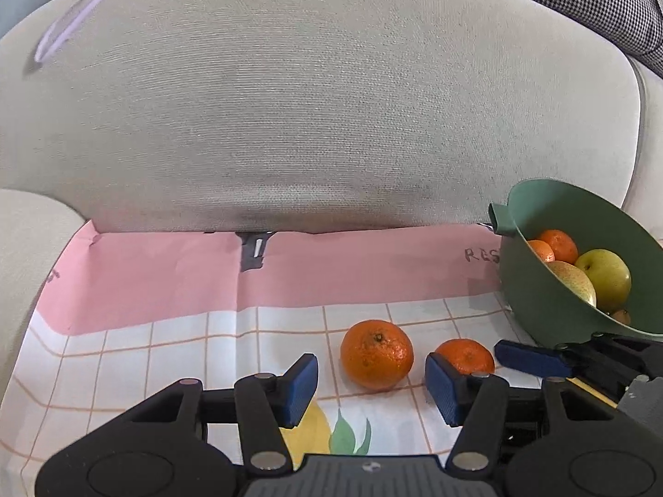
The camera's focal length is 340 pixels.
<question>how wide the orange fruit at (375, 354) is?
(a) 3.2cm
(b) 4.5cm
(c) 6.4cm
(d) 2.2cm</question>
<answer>b</answer>
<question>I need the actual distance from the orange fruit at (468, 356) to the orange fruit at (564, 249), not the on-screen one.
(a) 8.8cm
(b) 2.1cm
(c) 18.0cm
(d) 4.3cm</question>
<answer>c</answer>
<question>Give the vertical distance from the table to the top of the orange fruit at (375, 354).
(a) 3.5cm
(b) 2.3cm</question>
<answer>a</answer>
